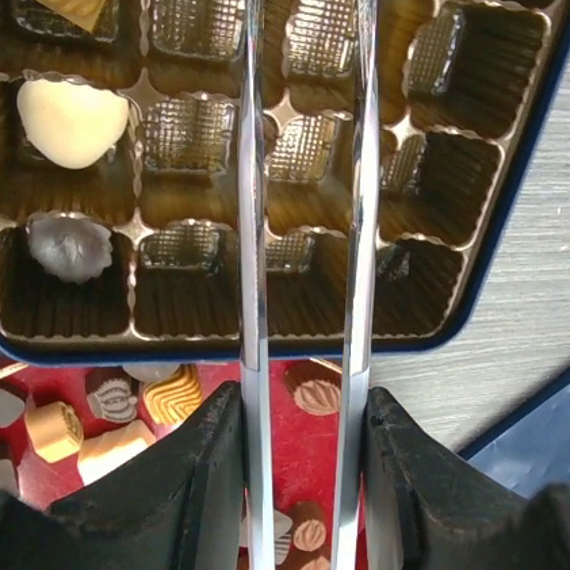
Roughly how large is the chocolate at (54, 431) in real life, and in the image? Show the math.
Physical span ~ 2.5 cm
Edges: (46, 405), (63, 457)
Span in the image = sqrt((63 - 46)**2 + (457 - 405)**2) = 55 px
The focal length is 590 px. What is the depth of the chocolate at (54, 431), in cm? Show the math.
Depth = focal length * physical span / span in the image = 590 * 2.5 / 55 = 26.8 cm
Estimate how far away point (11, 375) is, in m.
0.254
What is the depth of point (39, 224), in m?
0.206
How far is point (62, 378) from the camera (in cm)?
26.0
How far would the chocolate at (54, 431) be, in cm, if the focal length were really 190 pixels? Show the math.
Depth = focal length * physical span / span in the image = 190 * 2.5 / 55 = 8.6 cm
